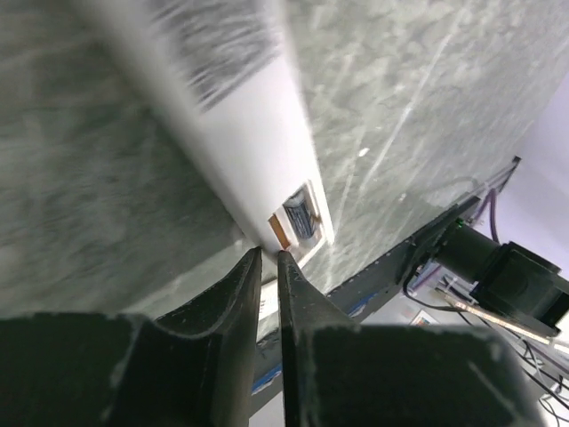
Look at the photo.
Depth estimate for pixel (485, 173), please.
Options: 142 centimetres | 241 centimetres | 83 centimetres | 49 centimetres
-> 49 centimetres
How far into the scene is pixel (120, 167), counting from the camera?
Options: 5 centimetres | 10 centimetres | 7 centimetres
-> 10 centimetres
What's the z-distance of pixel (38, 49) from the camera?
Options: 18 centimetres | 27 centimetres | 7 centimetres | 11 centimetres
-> 7 centimetres
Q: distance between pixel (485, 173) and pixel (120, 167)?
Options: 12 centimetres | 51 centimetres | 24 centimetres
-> 51 centimetres
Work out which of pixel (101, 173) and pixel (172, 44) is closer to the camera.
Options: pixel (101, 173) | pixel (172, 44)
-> pixel (172, 44)
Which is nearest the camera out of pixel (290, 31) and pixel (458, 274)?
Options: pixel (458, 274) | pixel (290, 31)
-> pixel (290, 31)
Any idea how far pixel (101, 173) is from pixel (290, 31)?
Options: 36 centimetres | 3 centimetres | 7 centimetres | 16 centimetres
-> 7 centimetres
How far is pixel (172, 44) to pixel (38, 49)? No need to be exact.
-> 3 centimetres
